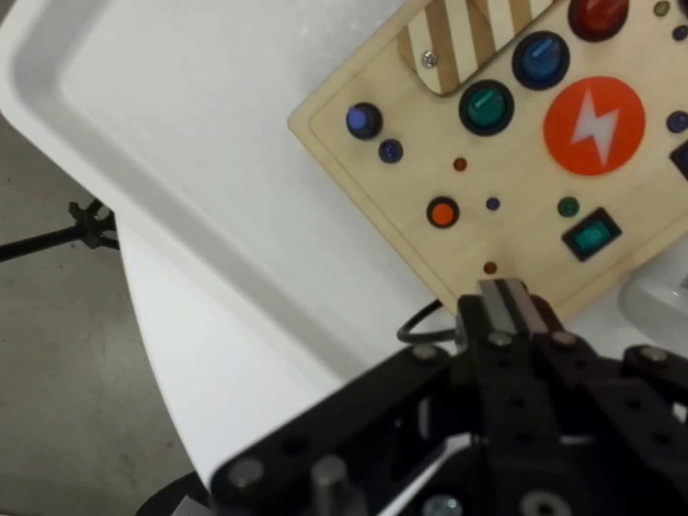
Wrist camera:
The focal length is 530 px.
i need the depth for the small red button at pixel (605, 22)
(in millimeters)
Roughly 197 mm
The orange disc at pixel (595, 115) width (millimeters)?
Roughly 38 mm
